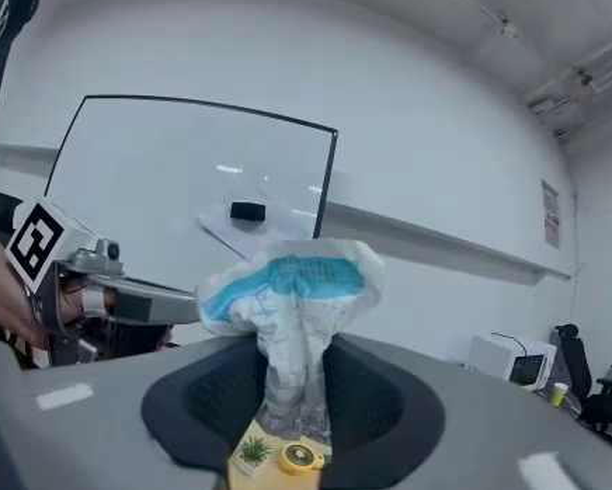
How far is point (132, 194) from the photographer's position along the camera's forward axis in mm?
626

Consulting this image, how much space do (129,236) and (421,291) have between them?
1.40 metres

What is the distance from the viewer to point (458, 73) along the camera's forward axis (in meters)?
1.14

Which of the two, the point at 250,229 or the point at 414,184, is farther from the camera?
the point at 414,184

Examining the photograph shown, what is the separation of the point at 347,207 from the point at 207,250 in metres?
0.60

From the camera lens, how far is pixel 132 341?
154 mm

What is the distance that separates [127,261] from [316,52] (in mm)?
1410

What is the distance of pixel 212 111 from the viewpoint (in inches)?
26.85

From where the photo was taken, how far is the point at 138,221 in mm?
628

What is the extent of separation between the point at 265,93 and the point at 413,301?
1343 mm

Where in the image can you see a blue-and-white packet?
(289, 289)

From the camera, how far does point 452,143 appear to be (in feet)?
3.45

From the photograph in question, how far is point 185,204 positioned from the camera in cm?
65.8

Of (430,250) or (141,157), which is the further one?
(430,250)

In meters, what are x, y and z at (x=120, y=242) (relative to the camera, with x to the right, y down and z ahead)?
(-0.667, -0.005, 0.614)

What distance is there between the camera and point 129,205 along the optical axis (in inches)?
24.56

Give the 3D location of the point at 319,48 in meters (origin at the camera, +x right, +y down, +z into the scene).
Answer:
(0.086, -1.152, 0.969)

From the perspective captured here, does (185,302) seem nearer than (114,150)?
Yes
